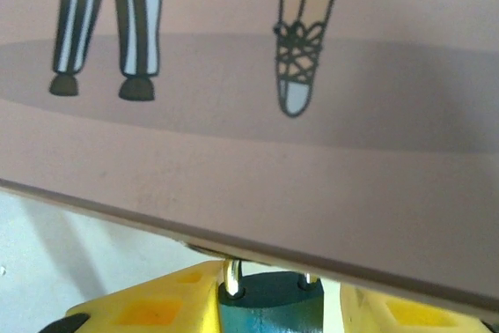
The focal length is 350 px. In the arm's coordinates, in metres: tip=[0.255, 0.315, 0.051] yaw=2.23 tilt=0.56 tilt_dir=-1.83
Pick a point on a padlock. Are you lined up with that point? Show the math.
Padlock: pixel (270, 311)
Going straight down, the gripper lands at: (284, 278)
Offset right in the picture: about 0.004 m
Offset up in the picture: about 0.000 m
Picture right, in the arm's axes = (cos(yaw), sin(yaw)) = (cos(2.23), sin(2.23)) = (-0.612, 0.790)
Picture up, in the arm's axes = (-sin(yaw), cos(yaw)) = (-0.790, -0.612)
Move = offset right * picture right + offset up * picture up = 0.004 * (-0.612, 0.790) + 0.000 * (-0.790, -0.612) = (-0.002, 0.003) m
Goal = tip + move = (0.255, 0.315) + (-0.002, 0.003) = (0.253, 0.318) m
Distance to move = sqrt((-0.002)^2 + 0.003^2) = 0.004 m
Lined up (within 0.02 m)? 0.004 < 0.02, so yes
